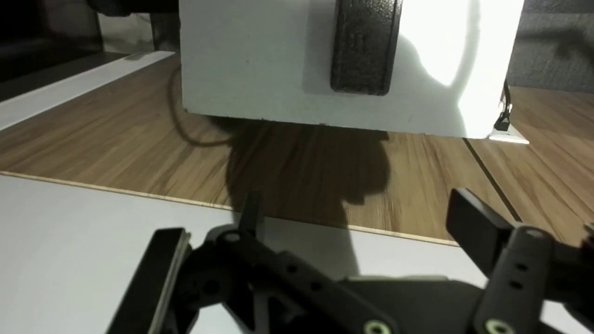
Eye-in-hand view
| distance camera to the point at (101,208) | 472 millimetres |
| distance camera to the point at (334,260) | 417 millimetres |
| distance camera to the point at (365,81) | 302 millimetres |
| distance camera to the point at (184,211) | 478 millimetres |
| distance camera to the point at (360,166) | 622 millimetres |
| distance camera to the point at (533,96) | 1087 millimetres |
